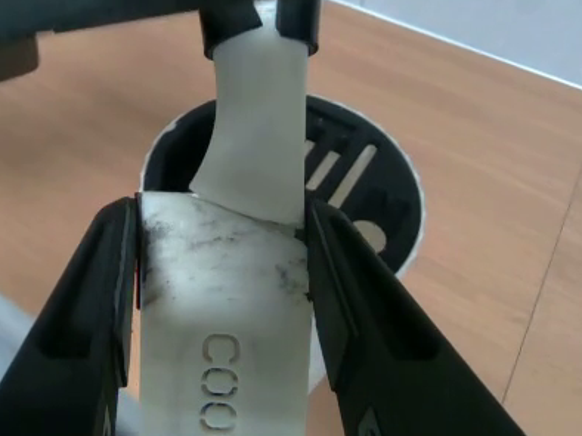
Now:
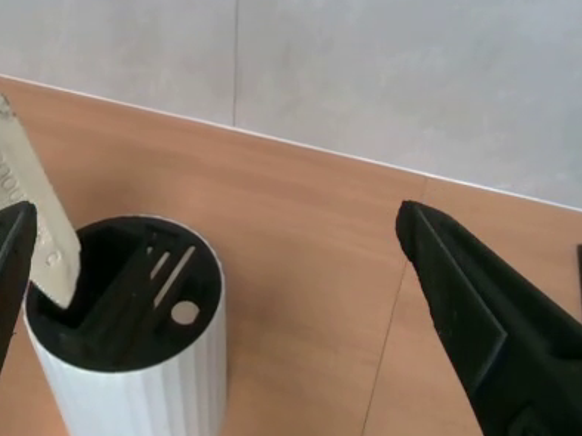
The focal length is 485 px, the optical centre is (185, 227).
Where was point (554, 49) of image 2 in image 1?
out of view
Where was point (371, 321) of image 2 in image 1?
[520, 270]
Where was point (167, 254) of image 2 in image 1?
[335, 155]
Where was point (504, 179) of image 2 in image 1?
out of view
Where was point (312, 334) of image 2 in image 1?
[445, 276]
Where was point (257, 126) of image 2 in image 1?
[393, 12]
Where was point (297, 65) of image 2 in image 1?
out of view
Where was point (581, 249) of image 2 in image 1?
out of view
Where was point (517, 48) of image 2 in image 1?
out of view
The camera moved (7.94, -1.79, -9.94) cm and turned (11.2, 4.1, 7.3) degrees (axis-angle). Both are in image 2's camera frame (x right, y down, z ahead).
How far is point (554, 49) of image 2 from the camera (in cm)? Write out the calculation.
Same point in image 1: out of view, so can't triangulate
Estimated depth ≈ 55.0 cm
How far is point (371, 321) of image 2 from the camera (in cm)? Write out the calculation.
Same point in image 1: (520, 270)
Lens distortion: small
Without the rotation = (520, 270) rotated by (-11.2, -4.1, -7.3) degrees = (488, 323)
Disparity in x = 488 − 371 = 117 px
Pixels from centre = 488 − 185 = 303 px
Depth = (focal length × move right − pixels from centre × move ahead) / disparity = (485 × 7.94 − 303 × (-9.94)) / 117 = (3850.9 − (-3011.82)) / 117 = 6862.72 / 117 = 58.7 cm
